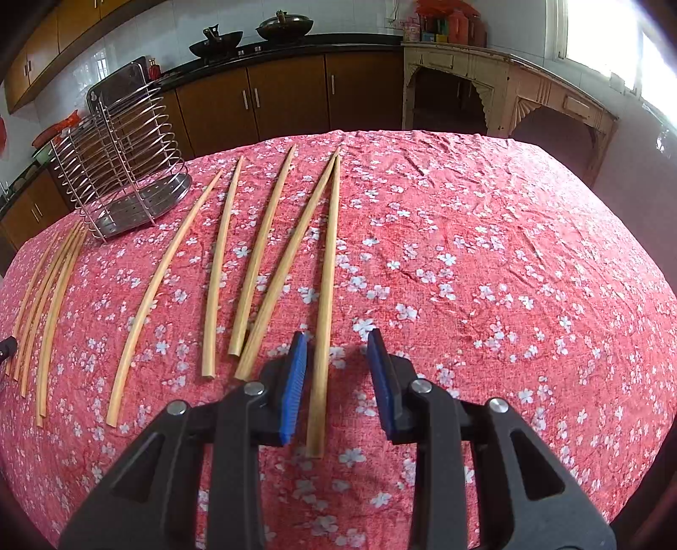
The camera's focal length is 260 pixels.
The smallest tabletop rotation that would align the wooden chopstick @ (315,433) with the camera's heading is 4°.
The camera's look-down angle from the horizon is 50°.
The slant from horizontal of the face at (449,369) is 0°.
